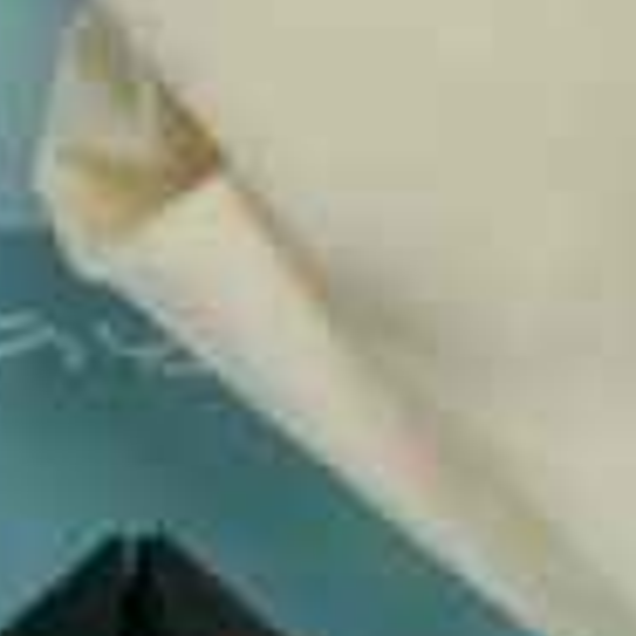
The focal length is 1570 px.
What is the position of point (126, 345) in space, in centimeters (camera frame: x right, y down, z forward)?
(-3.2, 0.5, 26.1)

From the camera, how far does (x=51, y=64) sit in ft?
0.780

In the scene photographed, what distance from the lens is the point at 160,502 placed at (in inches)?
10.85

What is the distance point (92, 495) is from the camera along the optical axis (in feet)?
0.903

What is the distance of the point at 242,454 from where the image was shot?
27.1 centimetres

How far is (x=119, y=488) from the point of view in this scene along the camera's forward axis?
0.275m

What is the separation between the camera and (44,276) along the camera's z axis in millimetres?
256

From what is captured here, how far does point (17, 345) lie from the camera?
0.858 ft

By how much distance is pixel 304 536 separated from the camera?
10.94 inches

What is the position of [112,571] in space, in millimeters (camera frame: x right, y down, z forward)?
(-24, 29, 181)

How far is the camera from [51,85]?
0.239 m
